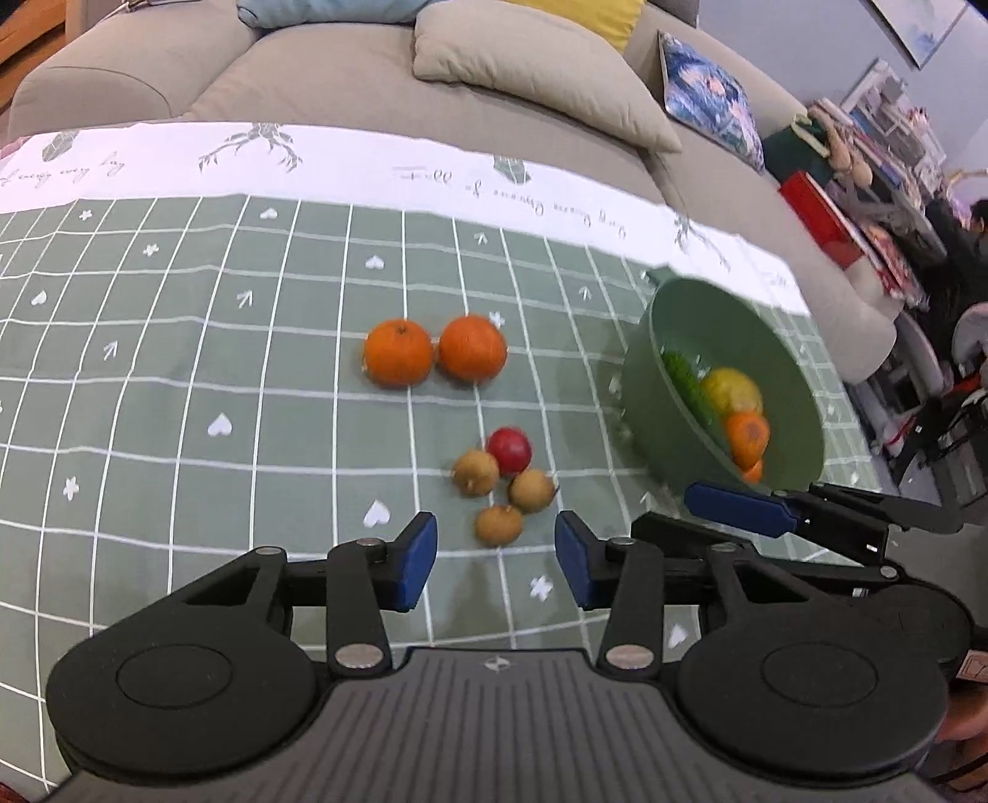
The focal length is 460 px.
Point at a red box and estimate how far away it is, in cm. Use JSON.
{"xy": [807, 199], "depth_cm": 85.5}
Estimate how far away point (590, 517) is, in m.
0.293
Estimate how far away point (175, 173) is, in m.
0.310
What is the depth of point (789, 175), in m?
0.969
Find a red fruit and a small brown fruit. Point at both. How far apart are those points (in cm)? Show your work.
Red fruit: at (509, 444), depth: about 27.5 cm
Small brown fruit: at (475, 472), depth: about 25.8 cm
Gap in the image plane: about 2.5 cm
Depth gap = 27.5 - 25.8 = 1.7 cm
Straight-line distance = sqrt(gap in the image plane^2 + depth gap^2) = sqrt(2.5^2 + 1.7^2) = 3.0 cm
